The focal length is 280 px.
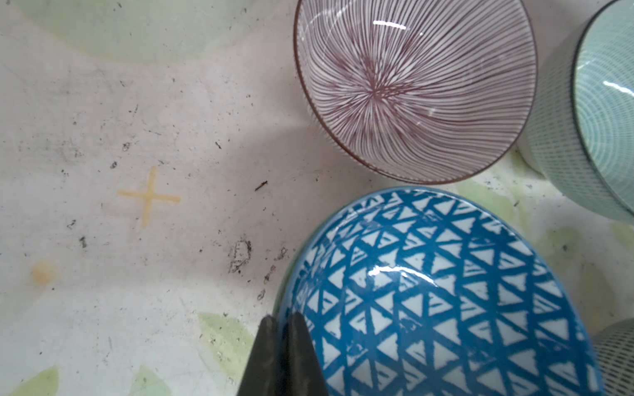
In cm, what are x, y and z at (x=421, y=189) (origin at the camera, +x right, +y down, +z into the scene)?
(4.4, -0.4, 12.9)

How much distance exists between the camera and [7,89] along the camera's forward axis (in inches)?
5.11

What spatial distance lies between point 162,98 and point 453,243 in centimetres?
16.9

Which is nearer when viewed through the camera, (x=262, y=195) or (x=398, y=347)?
(x=398, y=347)

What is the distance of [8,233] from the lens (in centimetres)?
13.0

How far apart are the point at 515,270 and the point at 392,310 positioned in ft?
0.179

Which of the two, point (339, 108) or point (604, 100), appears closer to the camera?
point (339, 108)

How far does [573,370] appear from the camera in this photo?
0.121m

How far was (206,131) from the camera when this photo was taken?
156 millimetres

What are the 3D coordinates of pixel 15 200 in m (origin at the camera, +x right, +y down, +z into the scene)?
(-0.160, 0.002, 0.131)

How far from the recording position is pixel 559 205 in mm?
212

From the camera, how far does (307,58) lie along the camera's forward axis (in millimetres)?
131

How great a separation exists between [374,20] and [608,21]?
0.392ft

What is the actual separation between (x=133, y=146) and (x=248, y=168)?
0.066 metres

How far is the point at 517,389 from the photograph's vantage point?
13.0 cm

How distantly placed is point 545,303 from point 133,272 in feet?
0.629

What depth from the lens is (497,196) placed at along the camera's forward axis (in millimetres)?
201

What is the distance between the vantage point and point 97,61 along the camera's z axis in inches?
5.57

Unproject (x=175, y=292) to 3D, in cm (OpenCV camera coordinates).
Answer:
(-7.8, 4.8, 15.0)

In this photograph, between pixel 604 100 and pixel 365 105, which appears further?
pixel 604 100

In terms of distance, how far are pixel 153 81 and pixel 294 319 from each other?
14.4 cm
